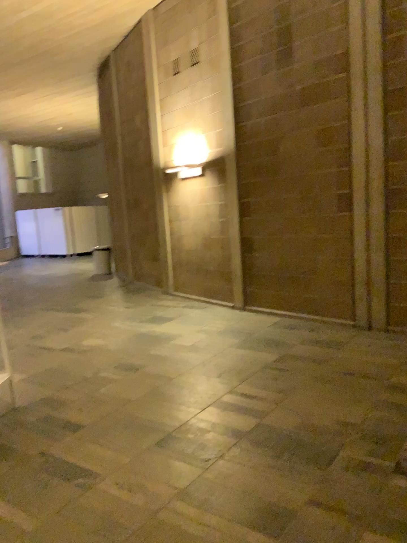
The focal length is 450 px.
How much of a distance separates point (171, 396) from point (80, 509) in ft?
4.60

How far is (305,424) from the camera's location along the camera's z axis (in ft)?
9.98

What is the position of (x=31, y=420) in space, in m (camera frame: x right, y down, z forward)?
(-1.28, 1.16, 3.37)

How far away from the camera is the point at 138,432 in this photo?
3064 millimetres

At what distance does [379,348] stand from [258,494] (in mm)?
2611

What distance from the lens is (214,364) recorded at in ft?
14.2

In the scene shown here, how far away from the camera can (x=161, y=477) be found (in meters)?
2.53

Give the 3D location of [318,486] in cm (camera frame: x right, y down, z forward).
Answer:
(61, 116, 237)

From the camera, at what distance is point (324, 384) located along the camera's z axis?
369cm

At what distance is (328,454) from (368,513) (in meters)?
0.52

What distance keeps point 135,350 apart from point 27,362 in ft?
3.70

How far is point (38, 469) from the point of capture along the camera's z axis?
2.69 metres

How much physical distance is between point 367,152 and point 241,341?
246 centimetres

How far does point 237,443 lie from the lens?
2.85m

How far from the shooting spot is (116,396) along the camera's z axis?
12.2 ft

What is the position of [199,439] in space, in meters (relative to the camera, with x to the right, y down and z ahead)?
(-0.02, 1.13, 2.93)

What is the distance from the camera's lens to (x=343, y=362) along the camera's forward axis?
4.13m
